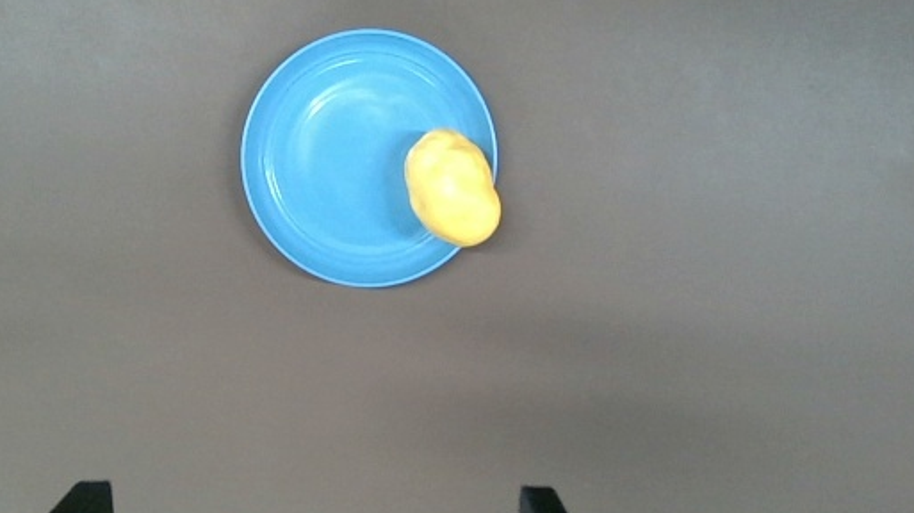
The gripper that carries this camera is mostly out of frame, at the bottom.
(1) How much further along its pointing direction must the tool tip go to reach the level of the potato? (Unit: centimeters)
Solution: To be level with the potato, the gripper must still advance 34.8 centimetres.
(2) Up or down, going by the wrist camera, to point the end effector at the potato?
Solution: To face the potato head-on, the arm should shift in its camera frame up.
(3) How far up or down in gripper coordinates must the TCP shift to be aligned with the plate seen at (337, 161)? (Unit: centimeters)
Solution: The up/down move of the end effector in its own frame that lines it up with the plate seen at (337, 161) is 8.5 centimetres up.
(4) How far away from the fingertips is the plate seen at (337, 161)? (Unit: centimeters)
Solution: The plate is located 41.1 centimetres from the end effector's fingertips.
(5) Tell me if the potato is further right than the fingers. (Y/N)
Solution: Y.
